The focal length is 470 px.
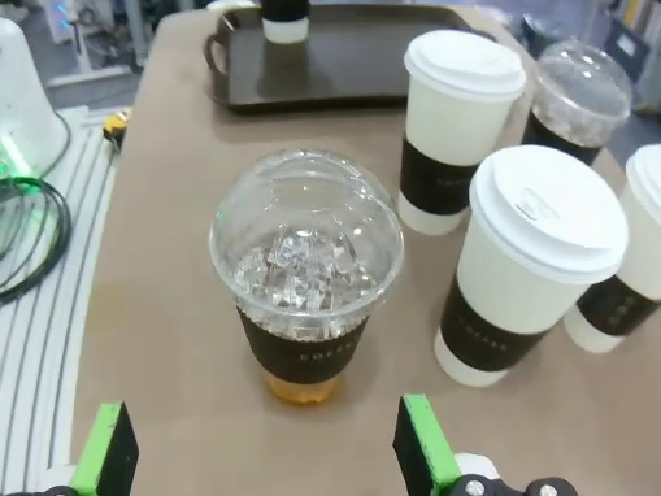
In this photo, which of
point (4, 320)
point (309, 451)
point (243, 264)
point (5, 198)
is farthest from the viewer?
point (5, 198)

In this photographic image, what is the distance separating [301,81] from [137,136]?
0.711 feet

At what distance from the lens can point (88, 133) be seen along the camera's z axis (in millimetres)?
735

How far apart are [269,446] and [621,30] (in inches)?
136.39

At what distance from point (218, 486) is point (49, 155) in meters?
0.624

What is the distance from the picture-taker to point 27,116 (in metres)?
0.600

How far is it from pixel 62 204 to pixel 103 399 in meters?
0.417

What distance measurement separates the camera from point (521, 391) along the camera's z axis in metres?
0.324

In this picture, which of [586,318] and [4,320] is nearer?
[586,318]

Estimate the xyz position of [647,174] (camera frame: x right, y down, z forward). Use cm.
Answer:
(19.9, -4.7, 24.6)

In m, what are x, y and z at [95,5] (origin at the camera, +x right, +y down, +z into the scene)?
(-1.439, -1.520, 2.394)

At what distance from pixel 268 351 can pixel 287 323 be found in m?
0.052

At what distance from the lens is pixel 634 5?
2.350 metres

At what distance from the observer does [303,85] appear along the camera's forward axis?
566 mm

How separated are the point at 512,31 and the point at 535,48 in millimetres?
146

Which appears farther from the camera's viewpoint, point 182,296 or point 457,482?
point 182,296

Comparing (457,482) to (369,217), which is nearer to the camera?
(457,482)

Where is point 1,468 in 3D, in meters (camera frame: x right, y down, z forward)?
(-0.354, 0.236, 0.379)

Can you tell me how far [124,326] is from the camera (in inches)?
13.65

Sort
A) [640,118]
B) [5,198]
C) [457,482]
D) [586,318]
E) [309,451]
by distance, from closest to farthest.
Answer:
[457,482] < [309,451] < [586,318] < [5,198] < [640,118]

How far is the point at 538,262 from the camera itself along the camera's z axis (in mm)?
201

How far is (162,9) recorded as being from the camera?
7.563 feet

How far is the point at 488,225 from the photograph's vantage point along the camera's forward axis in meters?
0.215
